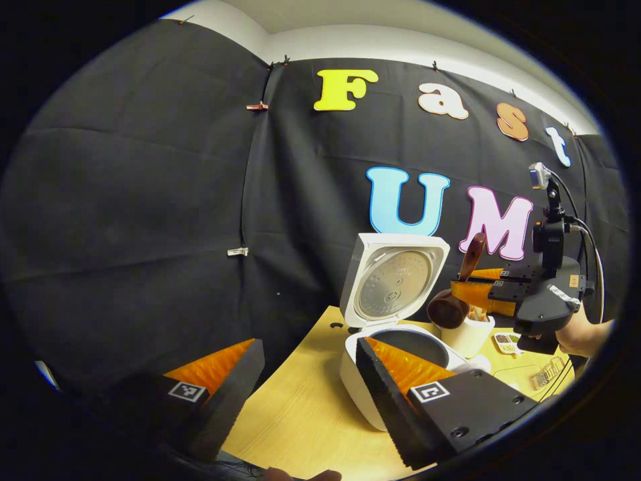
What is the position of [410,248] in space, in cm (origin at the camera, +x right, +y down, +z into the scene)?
(18.0, 1.8, 40.0)

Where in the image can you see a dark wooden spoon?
(447, 308)

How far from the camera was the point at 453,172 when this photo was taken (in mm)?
695

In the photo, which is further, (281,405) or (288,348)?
(288,348)

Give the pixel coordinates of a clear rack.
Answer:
(548,373)

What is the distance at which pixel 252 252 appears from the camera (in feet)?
2.97

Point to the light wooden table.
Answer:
[293,414]

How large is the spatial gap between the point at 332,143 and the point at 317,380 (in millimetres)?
916

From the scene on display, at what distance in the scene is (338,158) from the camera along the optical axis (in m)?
0.79

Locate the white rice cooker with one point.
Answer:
(356, 375)

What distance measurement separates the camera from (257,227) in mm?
894

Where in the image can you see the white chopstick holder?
(470, 337)

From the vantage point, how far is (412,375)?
0.270 ft

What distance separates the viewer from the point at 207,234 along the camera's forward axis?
27.66 inches

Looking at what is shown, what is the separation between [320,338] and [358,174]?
0.69 metres

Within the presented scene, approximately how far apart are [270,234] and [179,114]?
2.172 feet

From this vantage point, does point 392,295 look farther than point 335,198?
No

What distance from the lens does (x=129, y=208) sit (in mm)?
407

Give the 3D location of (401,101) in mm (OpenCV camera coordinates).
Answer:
(359, -673, 686)

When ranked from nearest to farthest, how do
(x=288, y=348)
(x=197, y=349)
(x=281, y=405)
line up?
(x=281, y=405) → (x=197, y=349) → (x=288, y=348)

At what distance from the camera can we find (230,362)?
98 mm

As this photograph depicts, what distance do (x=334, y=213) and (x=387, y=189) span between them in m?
0.23
